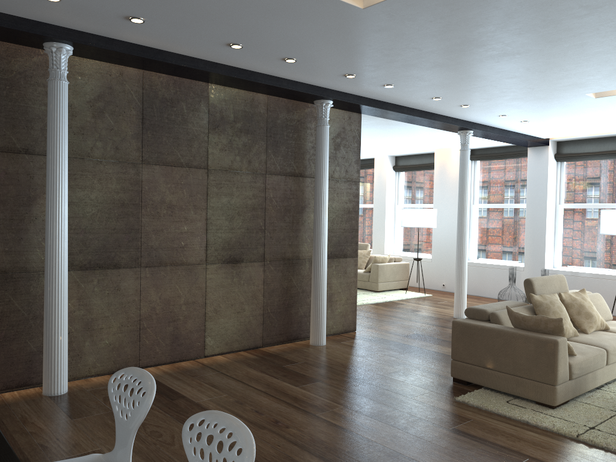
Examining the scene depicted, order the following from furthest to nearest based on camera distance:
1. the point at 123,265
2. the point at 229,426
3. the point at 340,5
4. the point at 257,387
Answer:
the point at 123,265 → the point at 257,387 → the point at 340,5 → the point at 229,426

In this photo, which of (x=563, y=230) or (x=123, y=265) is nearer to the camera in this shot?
(x=123, y=265)

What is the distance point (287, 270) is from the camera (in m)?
6.36

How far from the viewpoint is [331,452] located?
3.48 m

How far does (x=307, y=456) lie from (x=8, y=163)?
334 centimetres

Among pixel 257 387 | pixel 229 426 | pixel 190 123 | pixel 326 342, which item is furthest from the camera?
pixel 326 342

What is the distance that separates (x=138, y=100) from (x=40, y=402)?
9.19 ft

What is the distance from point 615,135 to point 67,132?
844 centimetres

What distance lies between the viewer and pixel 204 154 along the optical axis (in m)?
5.59

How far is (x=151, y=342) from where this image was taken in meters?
5.29

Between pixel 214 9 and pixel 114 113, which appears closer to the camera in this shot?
pixel 214 9

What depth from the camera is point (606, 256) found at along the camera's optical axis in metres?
9.17

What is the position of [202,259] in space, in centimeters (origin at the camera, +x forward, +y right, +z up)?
(561, -111, -30)

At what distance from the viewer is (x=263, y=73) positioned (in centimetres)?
550

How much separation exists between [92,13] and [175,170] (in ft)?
5.79

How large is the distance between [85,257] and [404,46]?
3.39m

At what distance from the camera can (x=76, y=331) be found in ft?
15.8

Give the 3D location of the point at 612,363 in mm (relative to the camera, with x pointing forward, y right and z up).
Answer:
(4998, 2855, -1237)

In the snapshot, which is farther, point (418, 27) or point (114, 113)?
point (114, 113)

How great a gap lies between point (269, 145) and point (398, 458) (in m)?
3.79

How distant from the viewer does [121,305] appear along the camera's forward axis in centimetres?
508

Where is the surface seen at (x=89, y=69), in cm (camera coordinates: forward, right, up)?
(481, -197, 146)

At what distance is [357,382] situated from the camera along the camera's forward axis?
4940mm
